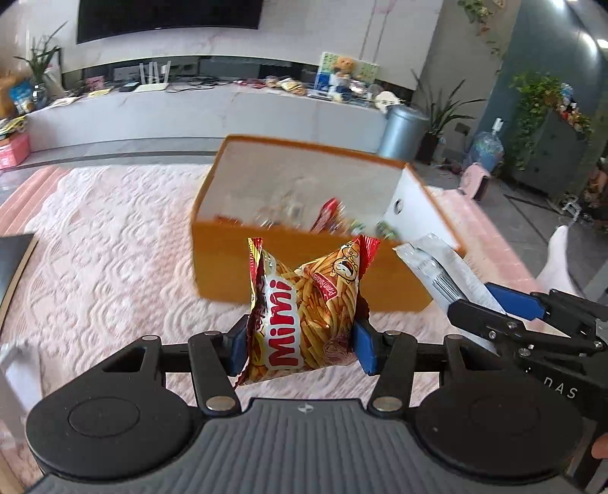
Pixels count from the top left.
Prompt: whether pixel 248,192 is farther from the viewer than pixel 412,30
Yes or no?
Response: No

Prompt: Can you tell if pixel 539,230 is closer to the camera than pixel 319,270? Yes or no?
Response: No

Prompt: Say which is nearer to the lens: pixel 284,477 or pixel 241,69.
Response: Pixel 284,477

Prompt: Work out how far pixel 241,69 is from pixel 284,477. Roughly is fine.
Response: 195 centimeters

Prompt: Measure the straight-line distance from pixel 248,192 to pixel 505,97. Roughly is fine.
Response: 255 centimeters

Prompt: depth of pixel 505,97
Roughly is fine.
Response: 171 centimeters

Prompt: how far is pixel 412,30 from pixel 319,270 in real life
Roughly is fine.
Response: 209 centimeters

